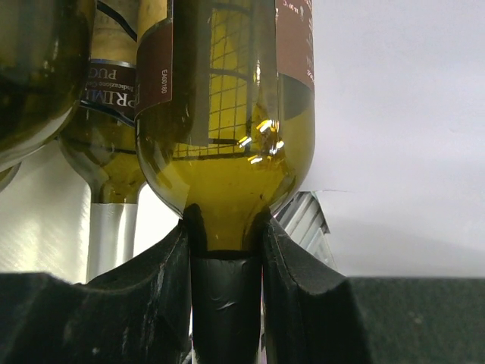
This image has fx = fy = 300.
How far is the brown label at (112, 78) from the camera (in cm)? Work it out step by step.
Real size ~ 2.4 cm
Edge pixels: (109, 105), (115, 62)
Size in the image = sqrt((115 - 109)**2 + (105 - 62)**2) = 43 px
Depth = focal length * real size / size in the image = 300 * 2.4 / 43 = 16.7 cm
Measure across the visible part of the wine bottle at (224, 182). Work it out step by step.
Real size ~ 6.1 cm
Edge pixels: (148, 182), (301, 182)
Size in the image = 301 - 148 = 153 px
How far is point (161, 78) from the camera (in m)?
0.106
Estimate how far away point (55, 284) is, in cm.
3.8
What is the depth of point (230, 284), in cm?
11.0
